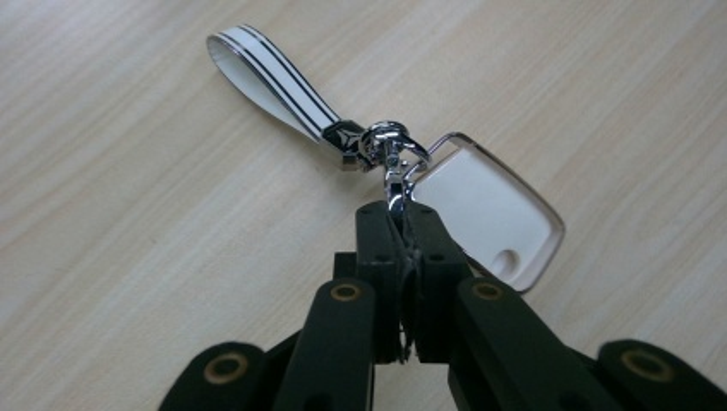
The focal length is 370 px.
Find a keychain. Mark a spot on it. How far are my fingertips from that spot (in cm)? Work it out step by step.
Where the fingertips would meet: at (395, 230), depth ≈ 11.4 cm
Keychain: at (506, 226), depth ≈ 15.4 cm
Forward = object depth − fingertip depth = 15.4 − 11.4 = 4.0 cm
Right of the fingertips ≈ 5.0 cm
Down from the fingertips ≈ 0.1 cm
Distance = √(forward² + right² + down²) = √(4.0² + 5.0² + 0.1²) = 6.4 cm
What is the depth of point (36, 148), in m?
0.162
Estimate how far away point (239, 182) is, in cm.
16.0
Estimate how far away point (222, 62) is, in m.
0.170
